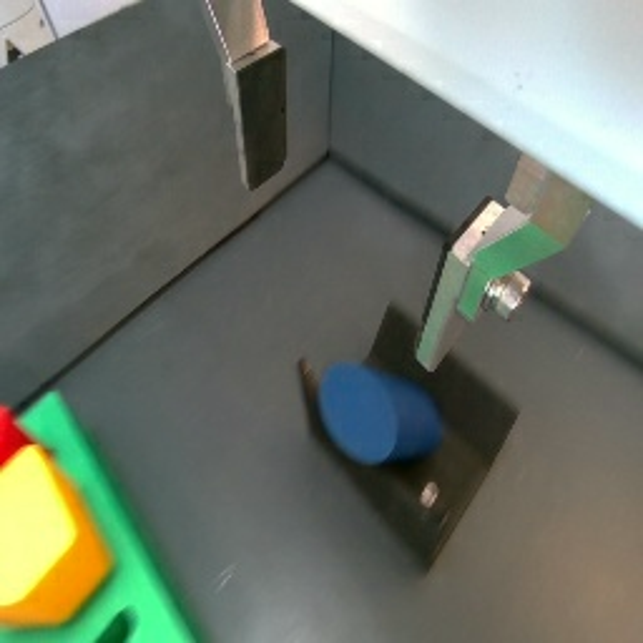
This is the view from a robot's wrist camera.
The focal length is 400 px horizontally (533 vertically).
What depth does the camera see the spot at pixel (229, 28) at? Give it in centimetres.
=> It's about 13.1 cm away.
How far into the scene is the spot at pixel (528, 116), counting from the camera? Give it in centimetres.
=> It's roughly 6.5 cm from the lens.
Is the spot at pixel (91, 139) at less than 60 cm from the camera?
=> yes
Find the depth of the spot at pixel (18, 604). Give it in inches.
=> It's 7.6 in away.
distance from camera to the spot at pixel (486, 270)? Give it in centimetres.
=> Estimated at 10.8 cm.
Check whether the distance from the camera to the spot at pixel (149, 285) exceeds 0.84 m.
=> no
